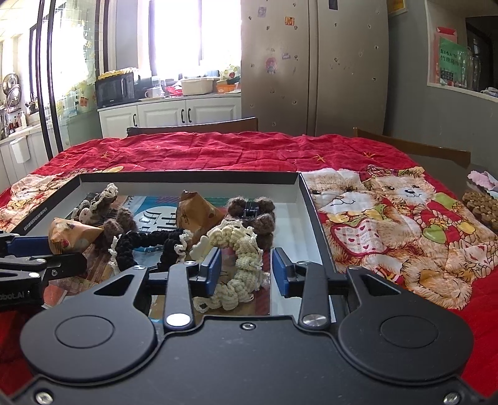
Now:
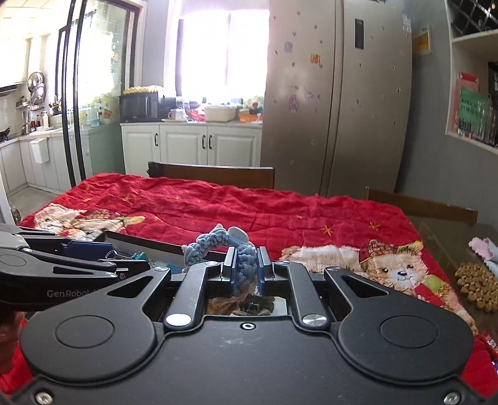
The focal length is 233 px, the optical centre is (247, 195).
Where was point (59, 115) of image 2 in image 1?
[36, 113]
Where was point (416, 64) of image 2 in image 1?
[392, 23]
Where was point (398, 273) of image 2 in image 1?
[406, 190]
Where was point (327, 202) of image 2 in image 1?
[316, 139]
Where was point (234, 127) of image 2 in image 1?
[213, 98]
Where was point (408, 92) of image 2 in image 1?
[386, 50]
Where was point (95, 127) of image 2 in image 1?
[73, 117]
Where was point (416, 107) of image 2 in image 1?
[395, 63]
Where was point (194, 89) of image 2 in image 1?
[169, 67]
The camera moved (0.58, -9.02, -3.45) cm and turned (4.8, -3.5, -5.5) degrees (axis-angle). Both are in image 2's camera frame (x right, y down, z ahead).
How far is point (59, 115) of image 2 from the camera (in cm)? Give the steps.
In image 1: (36, 113)
Lens distortion: too large to triangulate
Depth ≈ 244.2 cm
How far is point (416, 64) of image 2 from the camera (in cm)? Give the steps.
In image 1: (392, 23)
Lens distortion: too large to triangulate
Depth ≈ 102.6 cm
